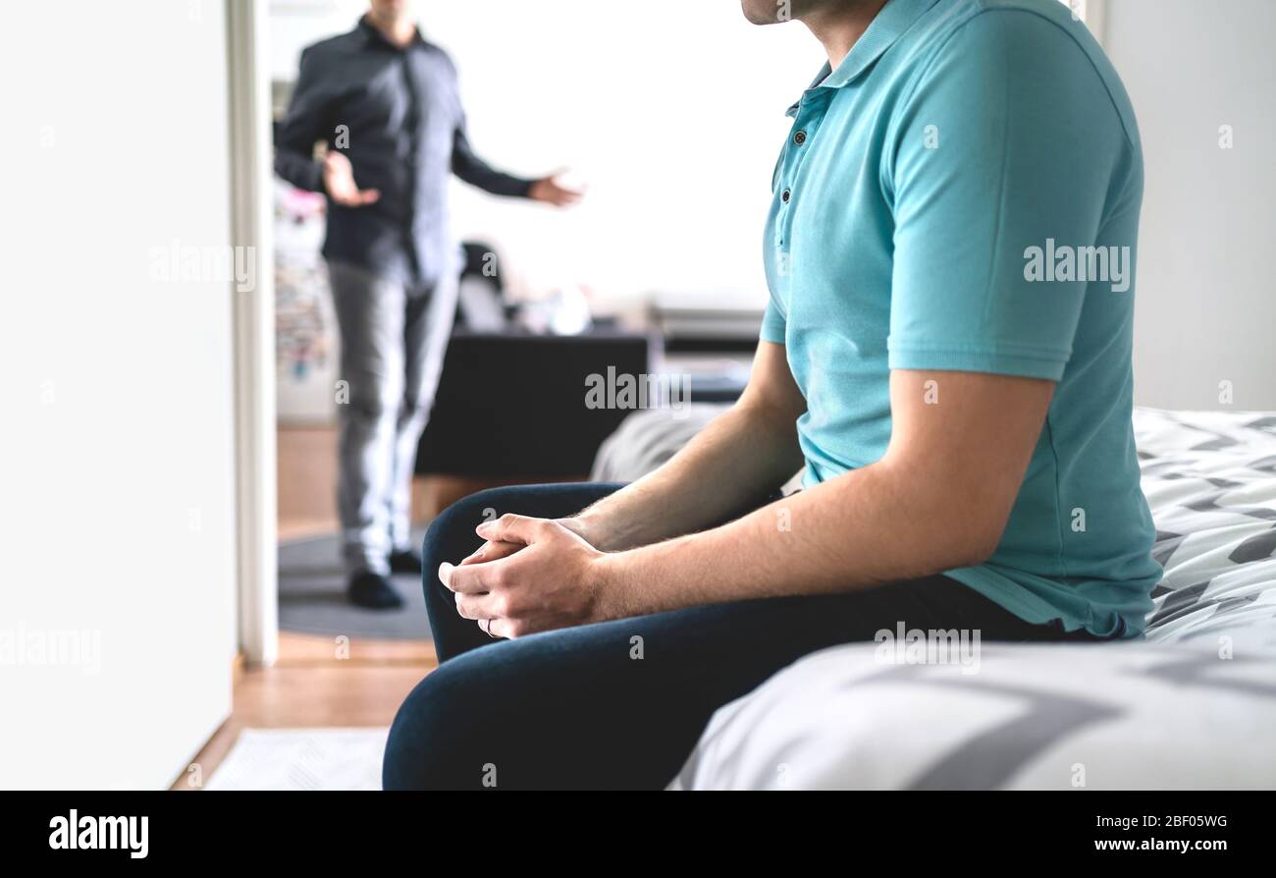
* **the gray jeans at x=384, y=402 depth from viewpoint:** 376cm.
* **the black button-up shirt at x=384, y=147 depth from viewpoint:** 376cm.
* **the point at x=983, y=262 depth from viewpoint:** 141cm.
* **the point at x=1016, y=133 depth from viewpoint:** 141cm.
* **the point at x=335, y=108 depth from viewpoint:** 369cm.
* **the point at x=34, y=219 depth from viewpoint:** 196cm.
